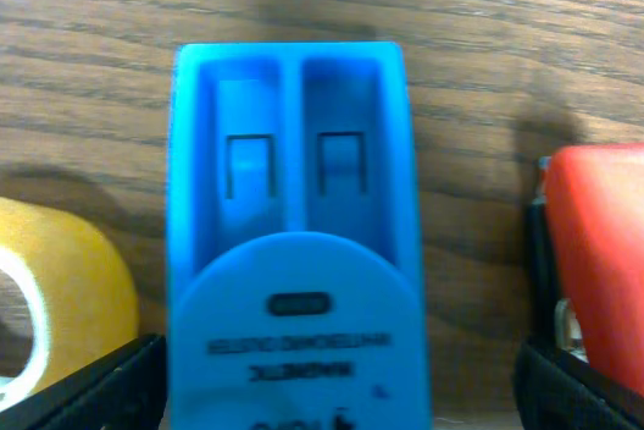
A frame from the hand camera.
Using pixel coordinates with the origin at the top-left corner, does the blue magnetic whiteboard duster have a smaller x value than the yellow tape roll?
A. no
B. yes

A

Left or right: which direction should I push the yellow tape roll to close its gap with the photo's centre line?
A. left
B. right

B

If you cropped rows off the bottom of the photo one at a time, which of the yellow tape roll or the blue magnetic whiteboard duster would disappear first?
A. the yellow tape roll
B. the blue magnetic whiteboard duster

B

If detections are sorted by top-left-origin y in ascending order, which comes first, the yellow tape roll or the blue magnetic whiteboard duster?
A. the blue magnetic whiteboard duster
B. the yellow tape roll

B

